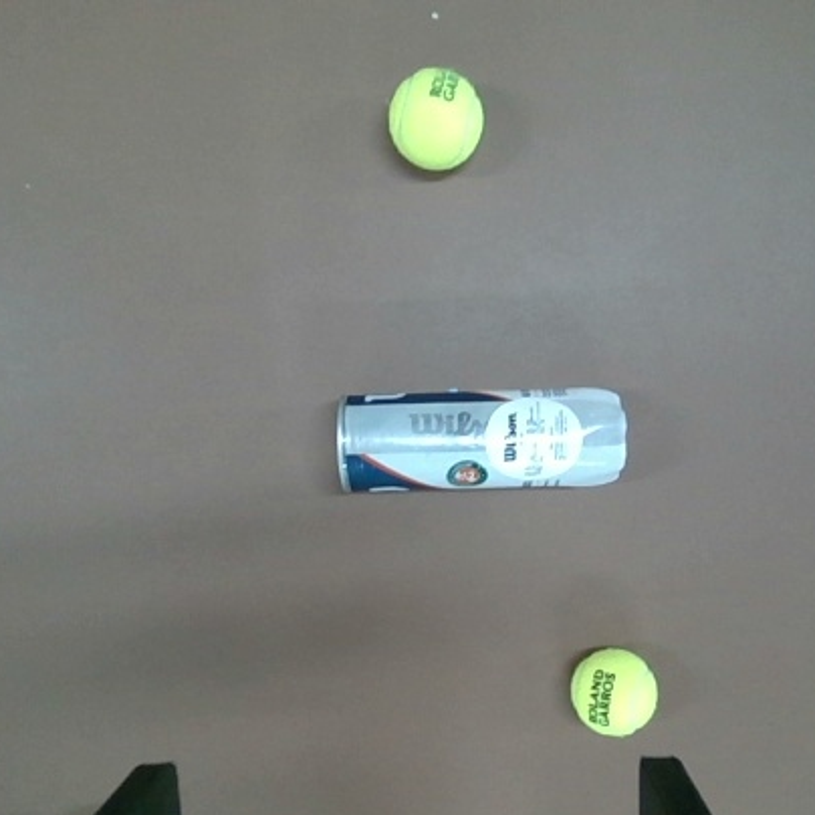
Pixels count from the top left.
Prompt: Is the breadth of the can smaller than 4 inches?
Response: Yes

